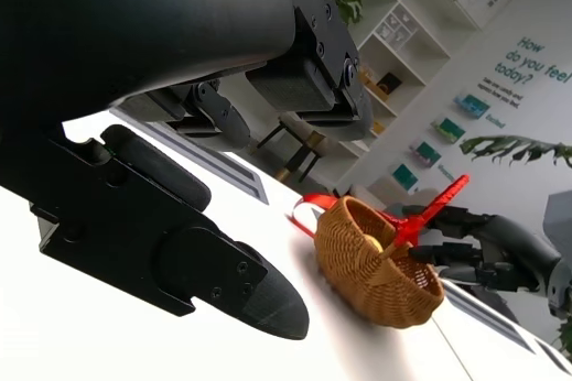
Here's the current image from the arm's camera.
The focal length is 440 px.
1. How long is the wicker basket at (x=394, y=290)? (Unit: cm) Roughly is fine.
17cm
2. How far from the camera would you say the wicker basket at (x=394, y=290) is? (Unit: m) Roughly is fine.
0.49m
